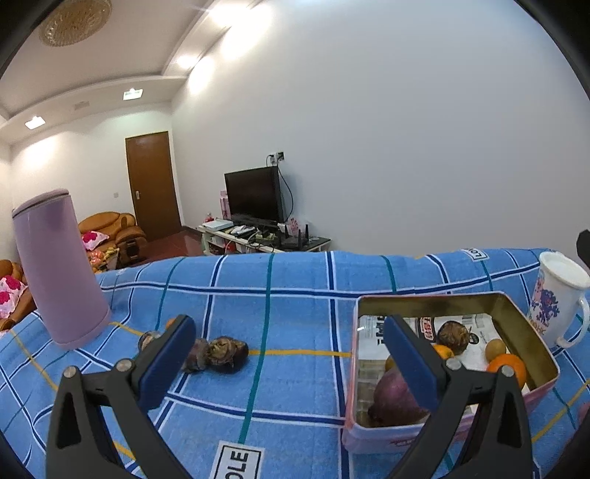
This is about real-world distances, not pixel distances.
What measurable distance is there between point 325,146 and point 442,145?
2.508 feet

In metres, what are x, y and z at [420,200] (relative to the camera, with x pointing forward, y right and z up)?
(1.043, 0.709, 0.277)

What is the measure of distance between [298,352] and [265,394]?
2.46 inches

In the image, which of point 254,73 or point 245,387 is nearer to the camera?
point 245,387

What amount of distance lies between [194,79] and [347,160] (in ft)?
9.527

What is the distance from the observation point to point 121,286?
0.323 meters

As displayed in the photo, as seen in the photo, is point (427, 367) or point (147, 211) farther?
point (147, 211)

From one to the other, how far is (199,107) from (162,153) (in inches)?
61.68

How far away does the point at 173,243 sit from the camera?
3.481 m

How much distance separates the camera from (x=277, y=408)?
0.159 metres

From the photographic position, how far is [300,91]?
4.408 feet

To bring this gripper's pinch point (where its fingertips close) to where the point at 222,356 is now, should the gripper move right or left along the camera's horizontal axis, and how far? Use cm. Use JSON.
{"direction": "left", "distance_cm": 6.4}

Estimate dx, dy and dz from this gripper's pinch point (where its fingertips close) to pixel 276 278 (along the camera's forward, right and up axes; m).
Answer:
(0.158, -0.016, 0.002)

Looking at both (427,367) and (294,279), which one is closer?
(427,367)

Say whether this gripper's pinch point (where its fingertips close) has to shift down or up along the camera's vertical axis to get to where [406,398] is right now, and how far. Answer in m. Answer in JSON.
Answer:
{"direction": "down", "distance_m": 0.064}

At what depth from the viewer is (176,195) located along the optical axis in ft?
12.769

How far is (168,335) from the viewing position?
0.082 m

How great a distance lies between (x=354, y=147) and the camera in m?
1.230

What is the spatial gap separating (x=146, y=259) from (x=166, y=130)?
8.384ft

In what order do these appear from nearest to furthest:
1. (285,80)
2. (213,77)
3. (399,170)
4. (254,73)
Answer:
1. (399,170)
2. (285,80)
3. (254,73)
4. (213,77)

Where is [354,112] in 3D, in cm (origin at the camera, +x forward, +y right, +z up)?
(113.4, 39.6, 84.7)

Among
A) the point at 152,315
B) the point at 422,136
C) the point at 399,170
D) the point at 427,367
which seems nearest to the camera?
the point at 427,367

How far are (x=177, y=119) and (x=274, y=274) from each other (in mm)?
4182

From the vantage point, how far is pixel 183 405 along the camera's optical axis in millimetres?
158

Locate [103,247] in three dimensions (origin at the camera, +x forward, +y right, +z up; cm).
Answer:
(230.0, -252.0, 6.9)

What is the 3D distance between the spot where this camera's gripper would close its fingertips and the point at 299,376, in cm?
10.3

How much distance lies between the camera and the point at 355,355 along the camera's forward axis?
157 millimetres
